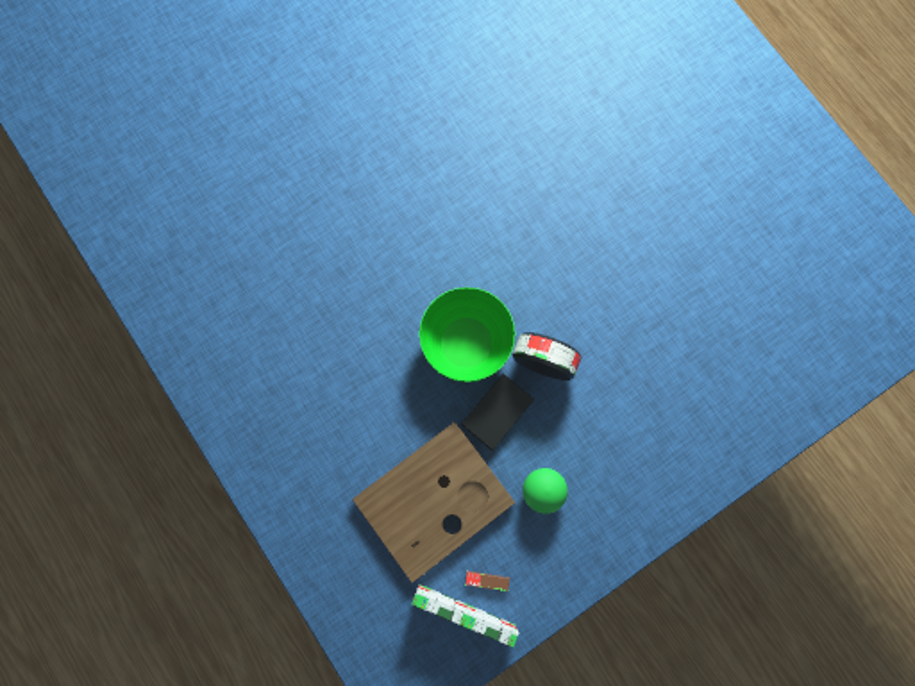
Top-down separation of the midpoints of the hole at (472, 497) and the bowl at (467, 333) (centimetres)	20.5
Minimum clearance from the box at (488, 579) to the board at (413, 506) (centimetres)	3.1
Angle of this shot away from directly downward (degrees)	11
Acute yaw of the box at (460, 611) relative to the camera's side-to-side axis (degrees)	22
